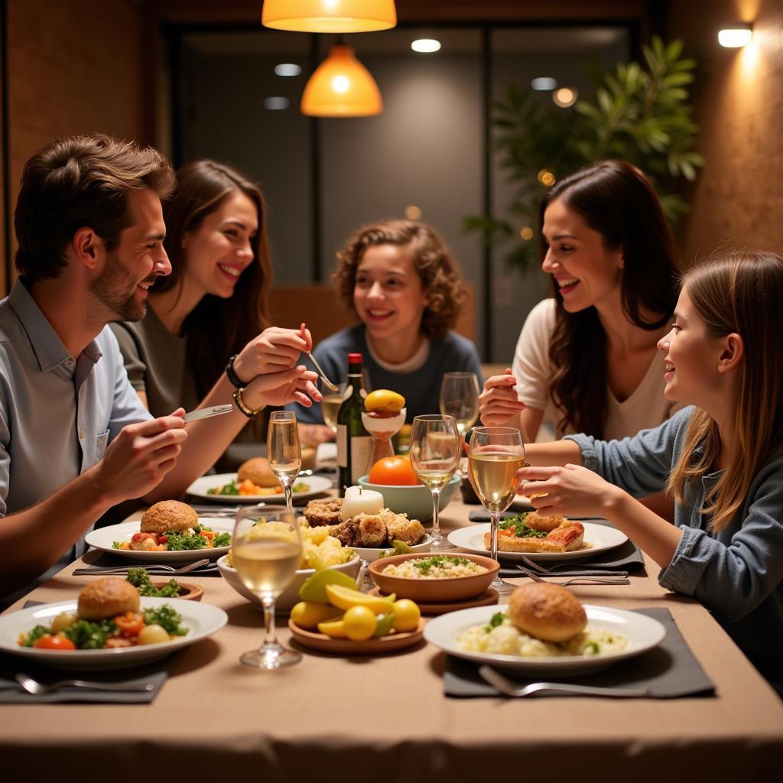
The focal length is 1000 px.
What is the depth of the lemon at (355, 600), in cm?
129.3
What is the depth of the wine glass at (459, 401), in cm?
246.7
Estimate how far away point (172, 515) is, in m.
1.826
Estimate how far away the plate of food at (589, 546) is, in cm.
175.3
